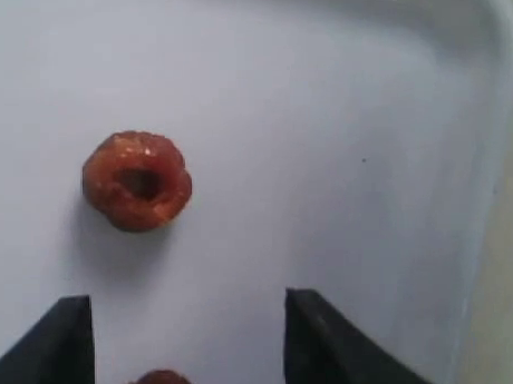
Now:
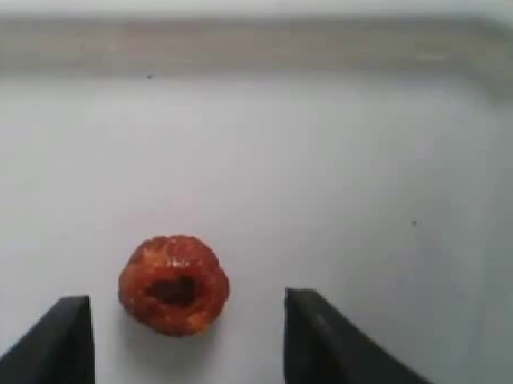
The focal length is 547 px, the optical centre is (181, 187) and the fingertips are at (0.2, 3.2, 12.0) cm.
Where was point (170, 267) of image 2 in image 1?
[141, 154]
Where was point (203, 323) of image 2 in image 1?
[165, 216]
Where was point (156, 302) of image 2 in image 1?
[122, 188]
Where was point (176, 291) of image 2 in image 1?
[143, 180]
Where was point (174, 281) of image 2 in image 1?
[143, 170]
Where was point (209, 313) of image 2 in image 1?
[173, 207]
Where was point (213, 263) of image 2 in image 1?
[181, 160]
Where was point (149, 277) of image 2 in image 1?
[120, 162]
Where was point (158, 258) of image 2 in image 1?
[131, 145]
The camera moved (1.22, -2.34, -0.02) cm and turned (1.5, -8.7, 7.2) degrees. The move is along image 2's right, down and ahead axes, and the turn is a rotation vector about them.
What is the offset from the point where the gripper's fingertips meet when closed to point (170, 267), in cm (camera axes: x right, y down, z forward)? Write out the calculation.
Same point in image 1: (141, 154)
Lens distortion: small
With the camera's turn undone = (141, 154) rotated by (-1.5, 8.7, -7.2) degrees = (221, 168)
Disparity in y = 168 - 267 = -99 px
Pixels from centre = 168 - 187 = -19 px
Depth = (focal length · move down - pixels from centre · move ahead) / disparity = (547 · (-2.34) - (-19) · (-0.02)) / (-99) = (-1279.98 - 0.38) / (-99) = -1280.36 / (-99) = 12.9 cm
Right of the camera = (x - centre x) · depth / focal length = (170 - 181) · 12.9 / 547 = -0.3 cm
Down from the camera = (y - centre y) · depth / focal length = (267 - 187) · 12.9 / 547 = 1.9 cm
Offset = (right, down, depth) - fingertips = (-0.3, 1.9, 12.9) - (0.2, 3.2, 12.0) = (-0.5, -1.3, 0.9) cm
Between the fingers? maybe
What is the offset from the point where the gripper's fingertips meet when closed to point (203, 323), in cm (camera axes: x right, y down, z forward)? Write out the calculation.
Same point in image 1: (165, 216)
Lens distortion: small
With the camera's turn undone = (165, 216) rotated by (-1.5, 8.7, -7.2) degrees = (253, 227)
Disparity in y = 227 - 323 = -96 px
Pixels from centre = 227 - 187 = 40 px
Depth = (focal length · move down - pixels from centre · move ahead) / disparity = (547 · (-2.34) - 40 · (-0.02)) / (-96) = (-1279.98 - (-0.8)) / (-96) = -1279.18 / (-96) = 13.3 cm
Right of the camera = (x - centre x) · depth / focal length = (203 - 181) · 13.3 / 547 = 0.5 cm
Down from the camera = (y - centre y) · depth / focal length = (323 - 187) · 13.3 / 547 = 3.3 cm
Offset = (right, down, depth) - fingertips = (0.5, 3.3, 13.3) - (0.2, 3.2, 12.0) = (0.3, 0.1, 1.3) cm
Between the fingers? maybe
